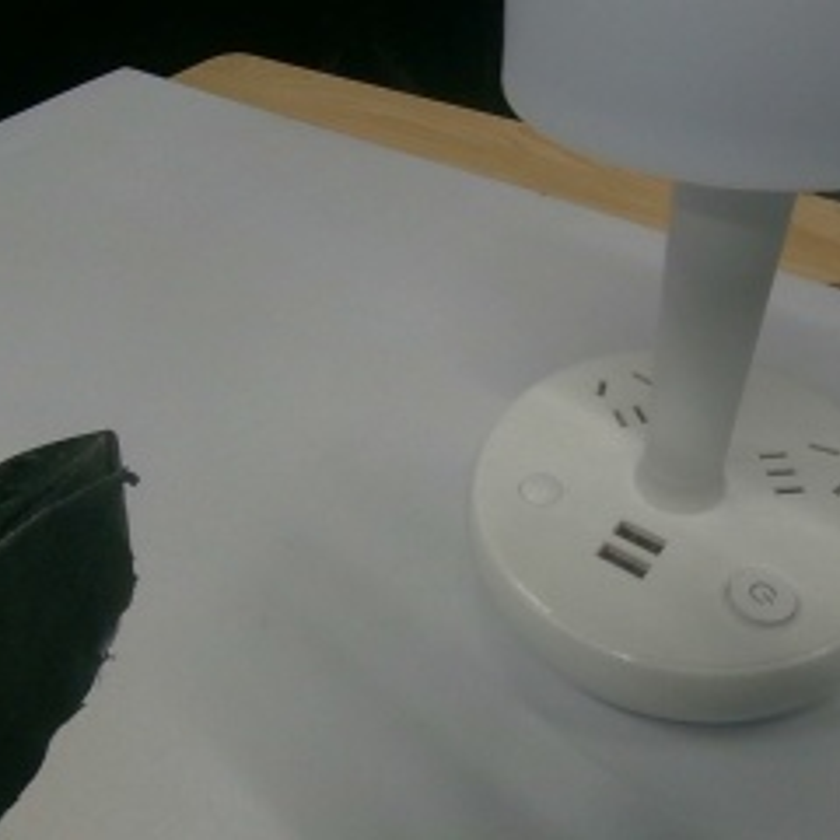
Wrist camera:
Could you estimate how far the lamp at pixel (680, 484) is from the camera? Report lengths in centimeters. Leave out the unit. 20
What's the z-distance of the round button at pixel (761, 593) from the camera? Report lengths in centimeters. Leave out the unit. 18
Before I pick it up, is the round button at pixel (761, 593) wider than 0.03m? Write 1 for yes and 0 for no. 0
